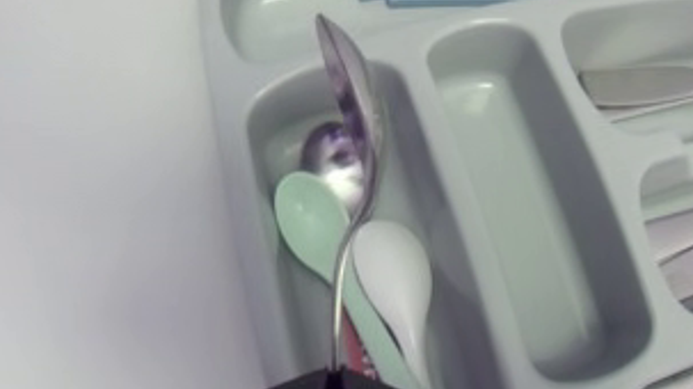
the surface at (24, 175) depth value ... 21.4 cm.
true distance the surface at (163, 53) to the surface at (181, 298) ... 12.0 cm.
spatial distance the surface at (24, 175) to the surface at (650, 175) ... 26.3 cm.
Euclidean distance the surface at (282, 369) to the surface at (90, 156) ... 13.7 cm.
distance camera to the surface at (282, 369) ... 14.7 cm.
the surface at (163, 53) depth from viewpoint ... 23.4 cm.
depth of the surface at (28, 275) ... 19.4 cm.
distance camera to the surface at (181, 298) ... 18.8 cm.
